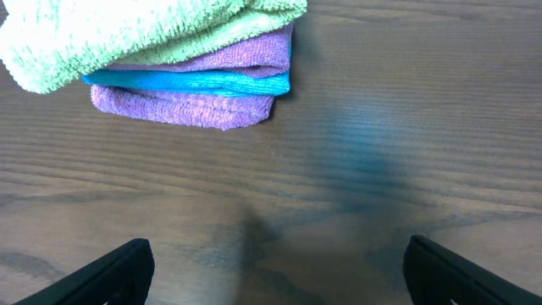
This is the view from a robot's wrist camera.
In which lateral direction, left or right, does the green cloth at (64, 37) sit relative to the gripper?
left
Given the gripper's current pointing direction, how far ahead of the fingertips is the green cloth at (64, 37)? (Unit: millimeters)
78 mm
